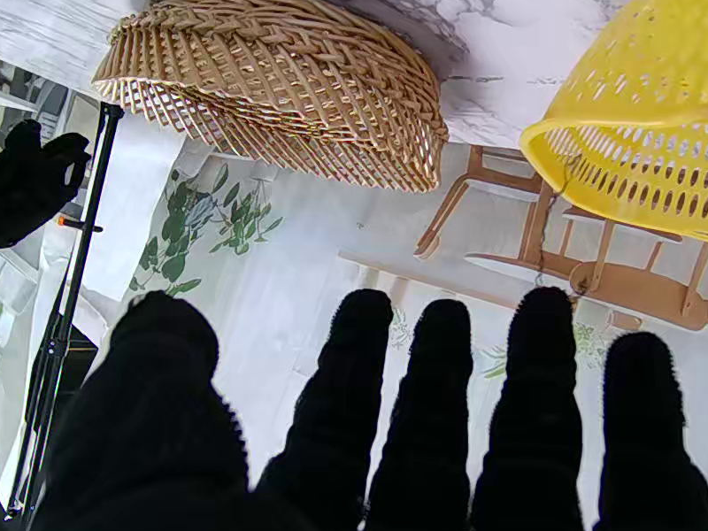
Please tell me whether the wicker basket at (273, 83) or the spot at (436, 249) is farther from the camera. spot at (436, 249)
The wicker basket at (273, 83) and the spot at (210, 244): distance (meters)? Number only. 0.816
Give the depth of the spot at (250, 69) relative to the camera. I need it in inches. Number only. 10.9
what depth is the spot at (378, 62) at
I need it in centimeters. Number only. 28.2
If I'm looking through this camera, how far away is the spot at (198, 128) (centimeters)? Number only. 51.8
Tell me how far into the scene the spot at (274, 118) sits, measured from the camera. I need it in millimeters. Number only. 515
